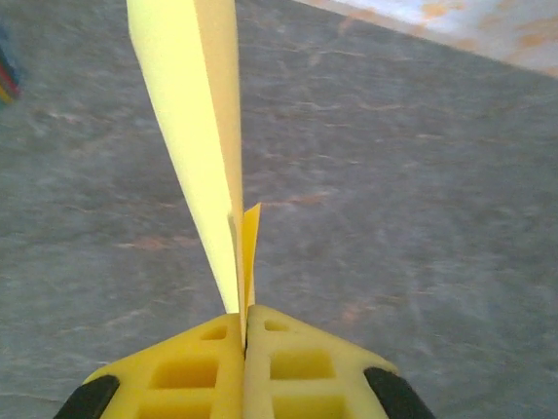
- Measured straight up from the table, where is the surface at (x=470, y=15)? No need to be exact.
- Approximately 0.03 m
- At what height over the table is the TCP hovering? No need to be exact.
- Approximately 0.19 m
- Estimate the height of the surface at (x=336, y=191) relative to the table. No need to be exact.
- Approximately 0.00 m
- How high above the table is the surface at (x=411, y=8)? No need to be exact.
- Approximately 0.02 m
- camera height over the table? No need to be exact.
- Approximately 0.29 m
